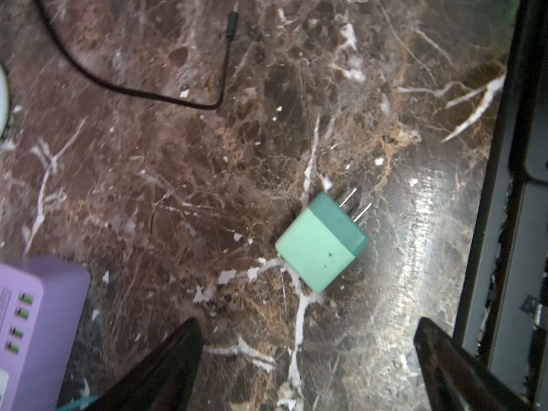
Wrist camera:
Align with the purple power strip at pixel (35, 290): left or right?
left
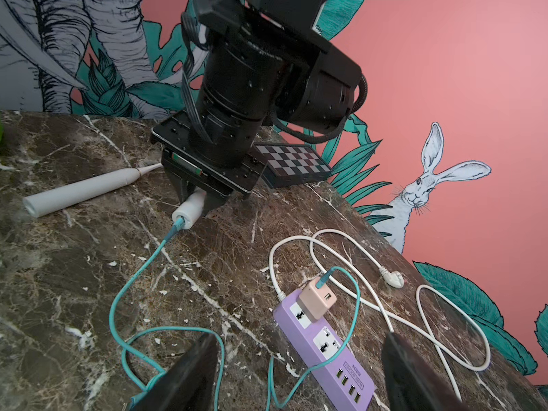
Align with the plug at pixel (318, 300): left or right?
right
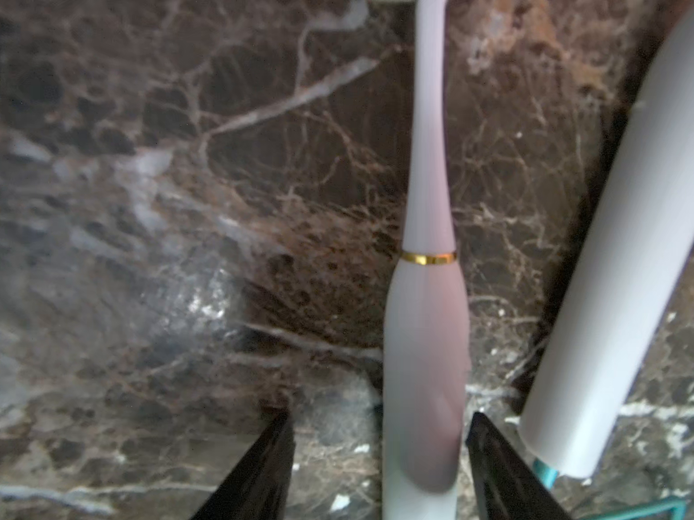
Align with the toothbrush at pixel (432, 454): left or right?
right
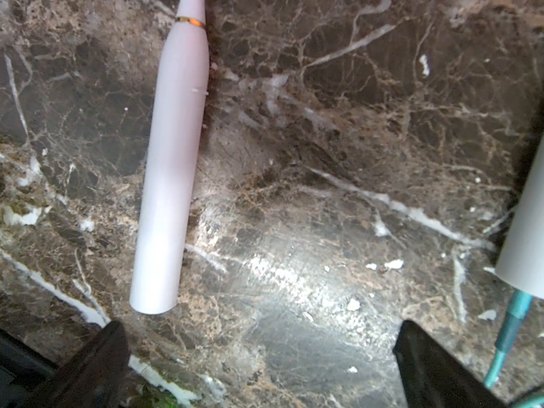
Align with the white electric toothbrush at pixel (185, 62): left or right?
left
